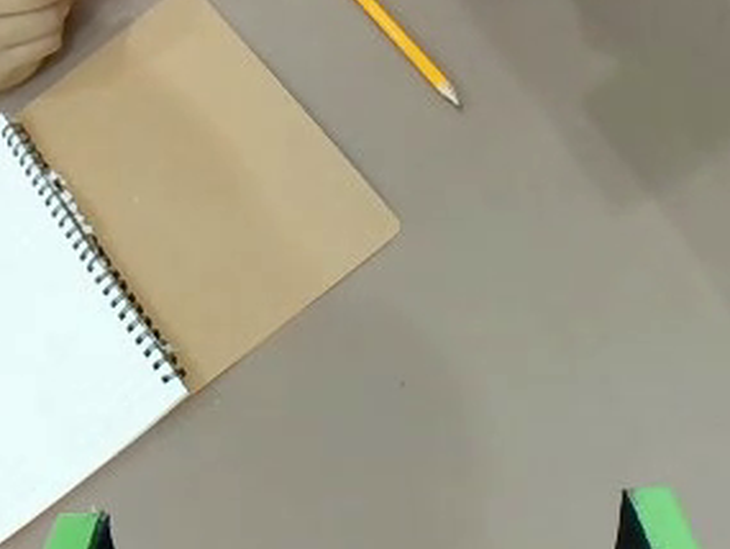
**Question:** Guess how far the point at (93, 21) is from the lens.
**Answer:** 21.0 in.

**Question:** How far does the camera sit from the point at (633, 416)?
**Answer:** 16.5 in.

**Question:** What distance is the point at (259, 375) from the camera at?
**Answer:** 17.9 in.

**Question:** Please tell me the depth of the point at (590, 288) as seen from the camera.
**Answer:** 17.3 in.

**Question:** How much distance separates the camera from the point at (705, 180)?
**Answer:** 17.4 in.

